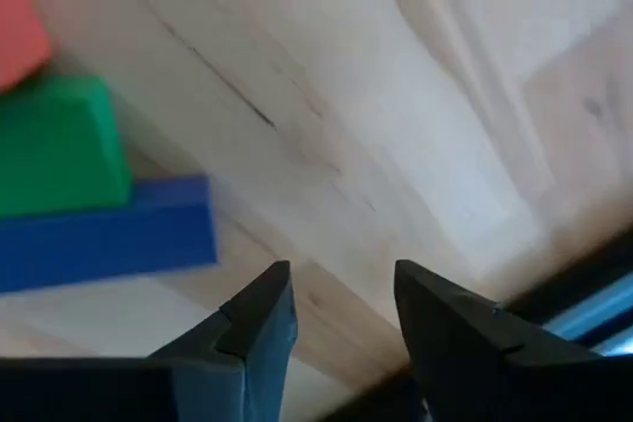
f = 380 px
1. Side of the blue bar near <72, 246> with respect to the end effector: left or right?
Left, as far as I can tell.
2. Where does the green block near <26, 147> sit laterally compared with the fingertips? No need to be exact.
Roughly 0.07 m to the left.
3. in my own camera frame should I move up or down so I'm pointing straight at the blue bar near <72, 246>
Camera frame says up.
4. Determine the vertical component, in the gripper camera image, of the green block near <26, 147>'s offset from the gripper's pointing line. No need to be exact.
Around 0.04 m up, I think.
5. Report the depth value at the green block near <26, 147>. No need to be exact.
Looks like 0.08 m.
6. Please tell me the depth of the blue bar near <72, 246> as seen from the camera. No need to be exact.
0.10 m, roughly.
